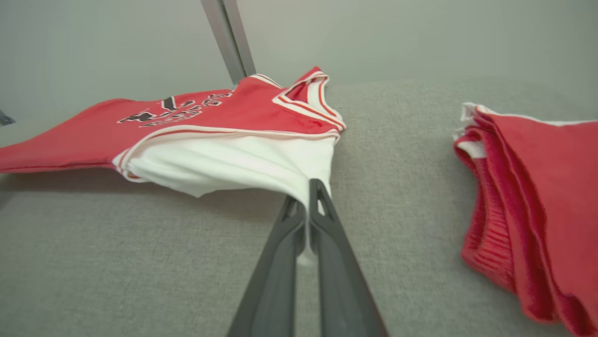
Input: How far apart, point to point, are pixel x=551, y=256 and pixel x=410, y=107 (mm)? Use a full sentence.
Output: Measured in 3D, the distance from pixel x=551, y=256 to pixel x=410, y=107 is 191 mm.
Input: Depth estimate for pixel x=530, y=91, please. In mm, please. Use a full sentence.
Output: Pixel x=530, y=91 lies at roughly 266 mm from the camera.
Input: What is the distance between the camera and pixel x=467, y=220 (mm)? Use a full sentence.
Output: The z-distance from the camera to pixel x=467, y=220 is 161 mm.
